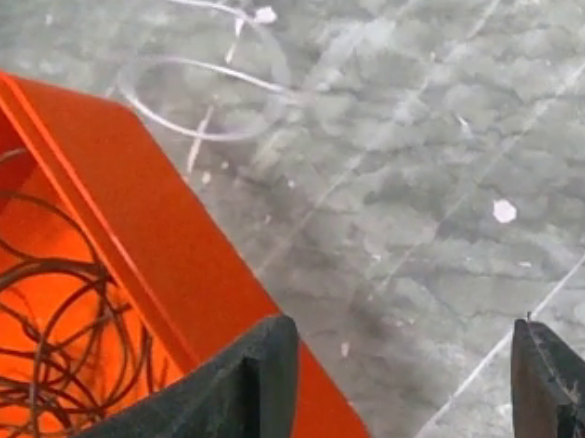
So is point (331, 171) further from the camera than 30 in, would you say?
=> No
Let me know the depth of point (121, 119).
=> ~12.0 in
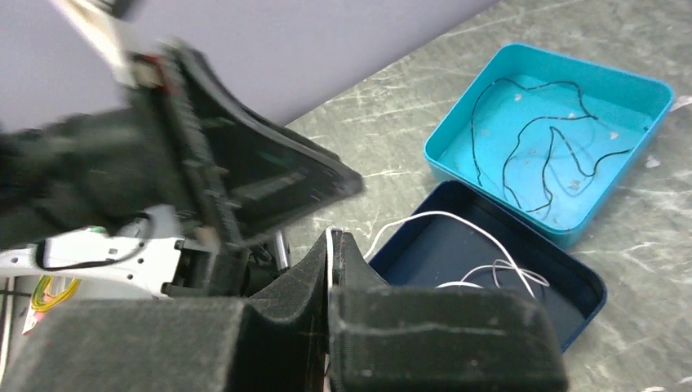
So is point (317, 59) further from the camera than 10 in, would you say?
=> Yes
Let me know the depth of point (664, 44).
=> ~16.1 in
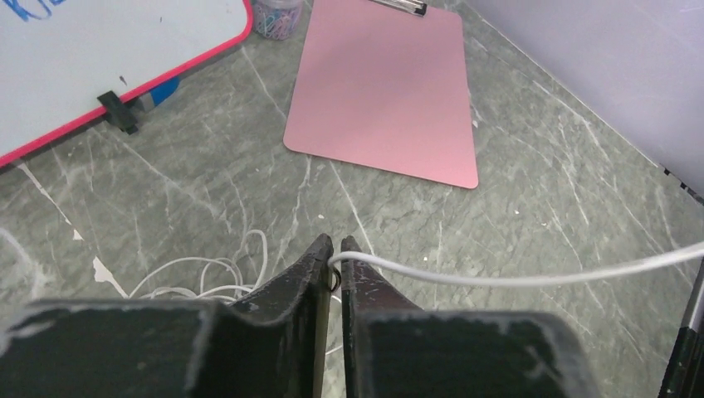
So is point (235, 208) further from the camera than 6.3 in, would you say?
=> Yes
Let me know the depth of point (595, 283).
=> ~15.2 in
